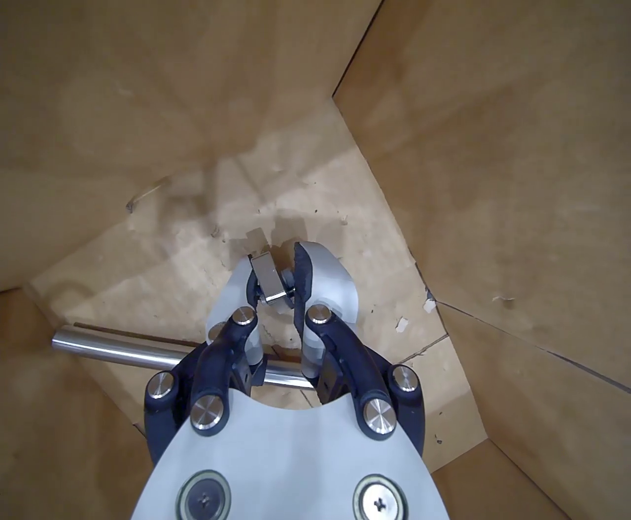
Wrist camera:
Relative to the camera, the point at 442,465 sits at a depth of 19.1 centimetres.
Seen from the camera, the point at 226,264 lies at a depth of 14.8 centimetres.
The depth of the point at 125,399 is 15.8 centimetres.
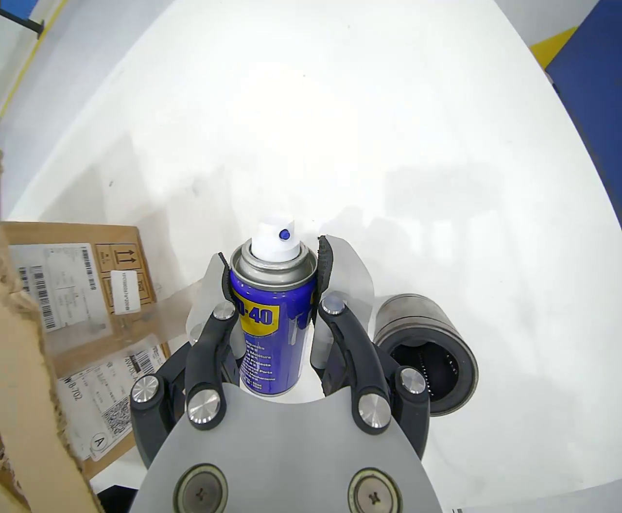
Relative to the camera, the point at 515,384 sits at a depth of 15.4 centimetres.
Seen from the camera, the point at 111,132 lies at a depth of 31.1 centimetres.
The depth of the point at 238,103 is 23.0 centimetres.
